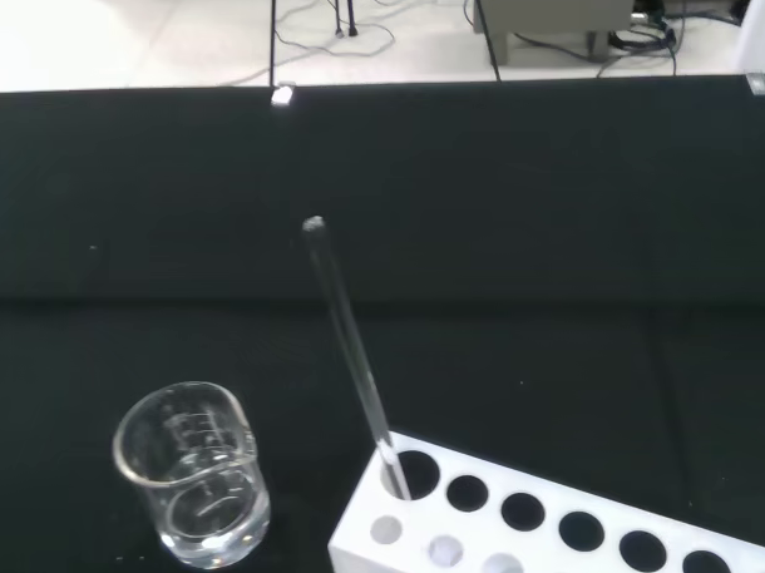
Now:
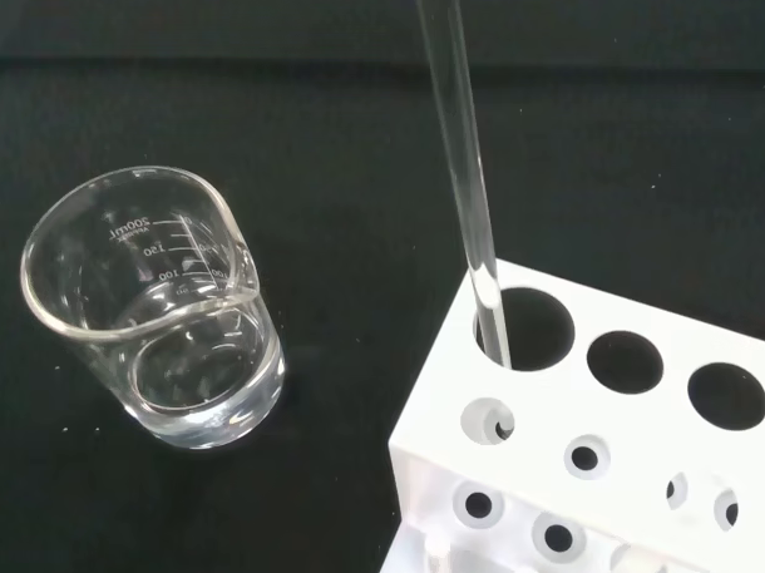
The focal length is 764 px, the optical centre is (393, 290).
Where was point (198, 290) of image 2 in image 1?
[215, 458]
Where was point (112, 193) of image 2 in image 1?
[169, 397]
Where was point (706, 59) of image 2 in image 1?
[563, 297]
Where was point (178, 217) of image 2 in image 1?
[206, 411]
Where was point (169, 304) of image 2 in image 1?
[196, 467]
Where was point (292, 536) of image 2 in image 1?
out of view
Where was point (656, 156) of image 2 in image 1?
[526, 363]
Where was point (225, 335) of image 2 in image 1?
[230, 490]
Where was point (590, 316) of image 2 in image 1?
[449, 467]
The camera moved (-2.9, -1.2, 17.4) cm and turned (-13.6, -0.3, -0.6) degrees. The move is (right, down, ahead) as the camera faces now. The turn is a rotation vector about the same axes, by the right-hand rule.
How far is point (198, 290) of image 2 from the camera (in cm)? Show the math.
Match in image 1: (215, 458)
Lens distortion: small
With the camera's turn undone = (215, 458) rotated by (13.6, 0.3, 0.6) degrees = (222, 272)
Disparity in x = 222 - 198 = 24 px
Pixels from centre = 222 - 393 = -171 px
Depth = (focal length * move right - pixels from centre * move ahead) / disparity = (764 * (-2.9) - (-171) * 17.4) / 24 = (-2215.6 - (-2975.4)) / 24 = 759.8 / 24 = 31.7 cm
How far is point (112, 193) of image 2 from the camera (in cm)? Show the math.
Match in image 1: (169, 397)
Lens distortion: small
With the camera's turn undone = (169, 397) rotated by (13.6, 0.3, 0.6) degrees = (174, 212)
Disparity in x = 174 - 112 = 62 px
Pixels from centre = 174 - 393 = -219 px
Depth = (focal length * move right - pixels from centre * move ahead) / disparity = (764 * (-2.9) - (-219) * 17.4) / 62 = (-2215.6 - (-3810.6)) / 62 = 1595 / 62 = 25.7 cm
